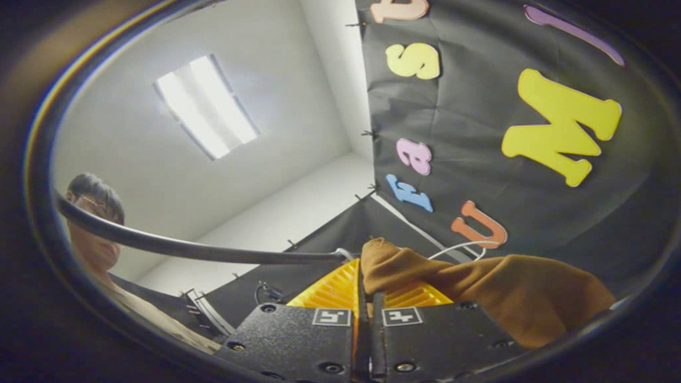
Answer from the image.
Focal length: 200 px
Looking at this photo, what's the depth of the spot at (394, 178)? About 42.9 inches
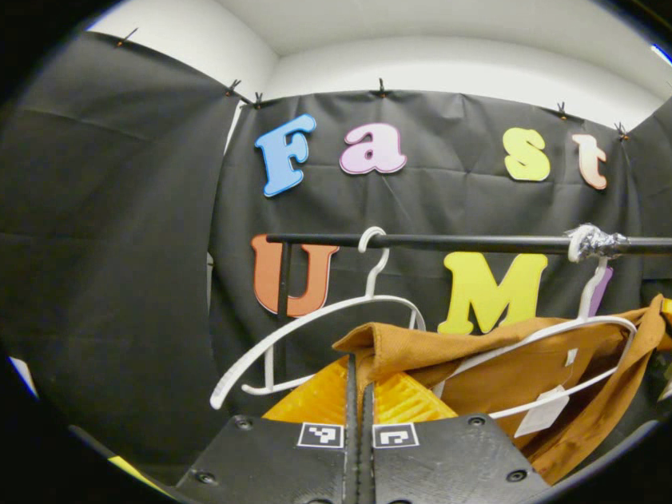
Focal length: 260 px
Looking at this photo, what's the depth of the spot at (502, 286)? About 23.1 inches
